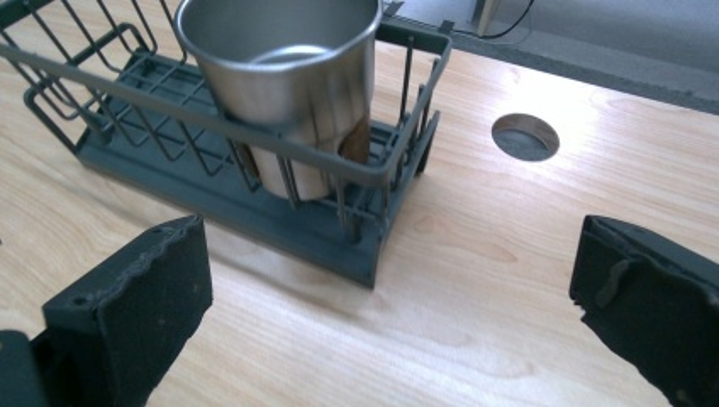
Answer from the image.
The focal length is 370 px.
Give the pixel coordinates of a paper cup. This photo doesn't show any paper cup.
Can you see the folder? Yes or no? No.
how far away is the surface at (609,273) from the steel cup at (282,80)
(in metres) Roughly 0.105 m.
